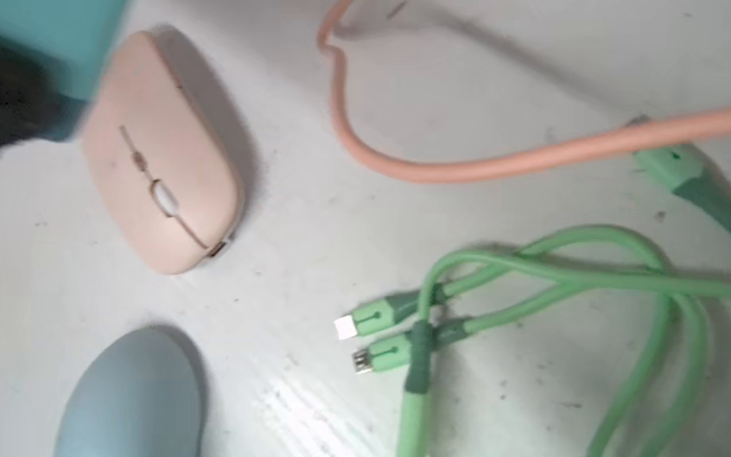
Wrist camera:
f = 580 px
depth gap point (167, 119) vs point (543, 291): 4.4 centimetres
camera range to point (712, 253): 16.6 centimetres
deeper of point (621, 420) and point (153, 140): point (153, 140)
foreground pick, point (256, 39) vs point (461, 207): point (461, 207)
